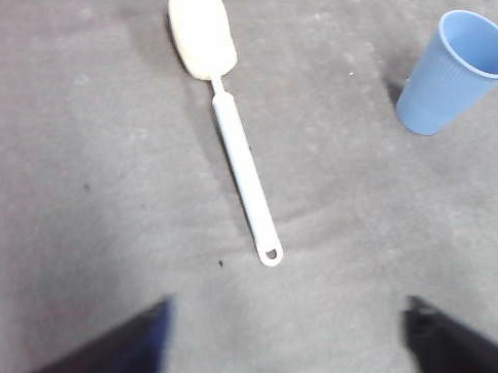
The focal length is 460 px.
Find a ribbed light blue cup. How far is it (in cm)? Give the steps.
Location: (432, 87)
Edges: (420, 59), (483, 93)
Apparent span = √((483 − 420)² + (93 − 59)²) = 72 px
Physical span ≈ 6.6 cm
Distance = focal length × physical span / apparent span = 460 × 6.6 / 72 = 42.2 cm
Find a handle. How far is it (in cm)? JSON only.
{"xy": [266, 241], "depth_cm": 38.4}
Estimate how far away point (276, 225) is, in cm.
40.4
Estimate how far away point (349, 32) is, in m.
0.56
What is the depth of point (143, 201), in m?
0.38
